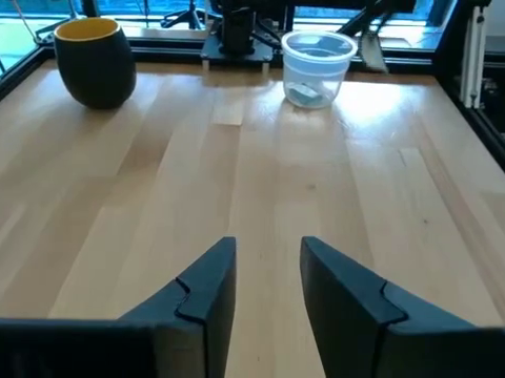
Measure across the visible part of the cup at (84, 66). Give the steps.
Physical size ~ 10.1 cm
Edges: (60, 74), (130, 53)
Apparent size = sqrt((130 - 60)**2 + (74 - 53)**2) = 73 px
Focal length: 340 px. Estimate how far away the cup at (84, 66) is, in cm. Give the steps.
Distance from the camera = focal length * physical size / apparent size = 340 * 10.1 / 73 = 47.0 cm
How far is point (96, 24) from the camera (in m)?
0.470
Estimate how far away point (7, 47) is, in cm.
270.9
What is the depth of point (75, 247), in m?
0.331
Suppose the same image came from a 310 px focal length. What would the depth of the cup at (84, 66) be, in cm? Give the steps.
Distance from the camera = focal length * physical size / apparent size = 310 * 10.1 / 73 = 42.9 cm
